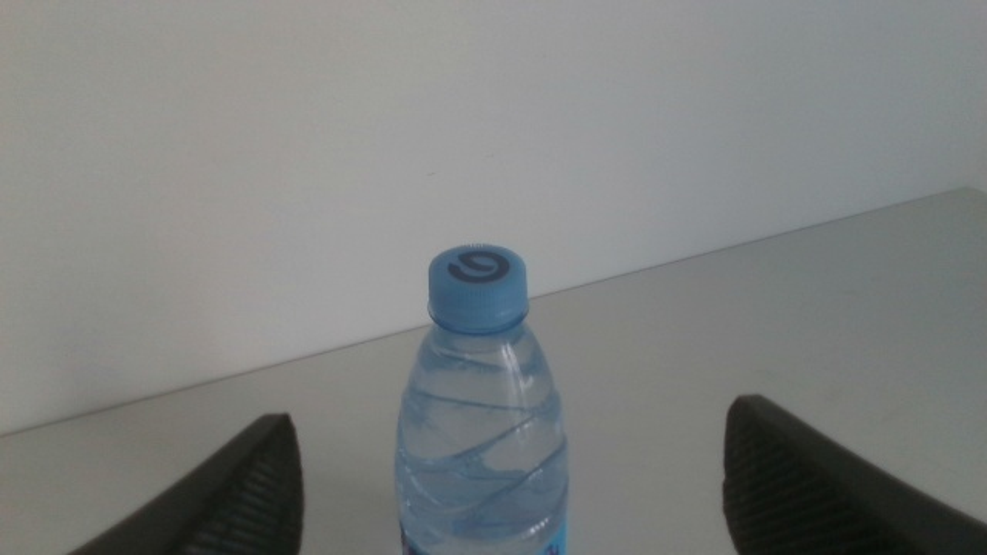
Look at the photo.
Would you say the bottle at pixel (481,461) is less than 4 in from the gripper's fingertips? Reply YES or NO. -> NO
